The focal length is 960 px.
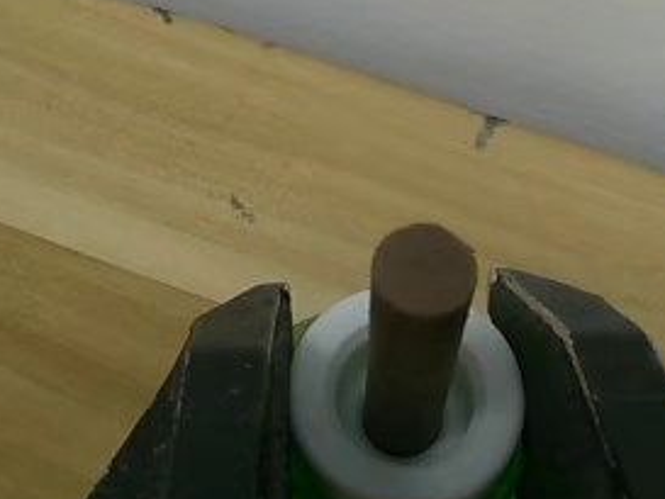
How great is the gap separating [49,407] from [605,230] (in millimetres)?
95

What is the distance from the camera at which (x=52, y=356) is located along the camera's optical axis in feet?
0.469

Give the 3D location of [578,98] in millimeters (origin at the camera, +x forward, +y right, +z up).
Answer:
(197, 51, 31)

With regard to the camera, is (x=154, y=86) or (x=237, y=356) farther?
(x=154, y=86)

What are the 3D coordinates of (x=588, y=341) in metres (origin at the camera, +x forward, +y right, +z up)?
(0.080, 0.021, -0.008)

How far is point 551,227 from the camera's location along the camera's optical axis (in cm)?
16.3

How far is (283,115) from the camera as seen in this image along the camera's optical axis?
17.4cm

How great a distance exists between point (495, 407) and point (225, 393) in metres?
0.025

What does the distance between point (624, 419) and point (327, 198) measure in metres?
0.097

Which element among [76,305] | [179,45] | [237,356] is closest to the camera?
[237,356]

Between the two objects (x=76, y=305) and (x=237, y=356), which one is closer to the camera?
(x=237, y=356)

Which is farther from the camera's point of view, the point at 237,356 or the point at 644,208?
the point at 644,208

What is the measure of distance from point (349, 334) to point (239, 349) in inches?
0.47

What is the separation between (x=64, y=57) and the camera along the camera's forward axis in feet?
0.583

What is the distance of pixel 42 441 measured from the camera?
13.5 cm

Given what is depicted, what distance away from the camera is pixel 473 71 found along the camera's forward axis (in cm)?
20.2

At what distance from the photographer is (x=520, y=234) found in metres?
0.162

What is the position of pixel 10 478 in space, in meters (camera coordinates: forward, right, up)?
(0.132, -0.045, -0.032)

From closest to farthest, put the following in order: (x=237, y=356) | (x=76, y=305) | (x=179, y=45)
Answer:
(x=237, y=356), (x=76, y=305), (x=179, y=45)

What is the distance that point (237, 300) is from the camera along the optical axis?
91mm

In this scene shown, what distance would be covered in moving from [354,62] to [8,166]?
0.275ft

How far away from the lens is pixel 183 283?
15.2cm
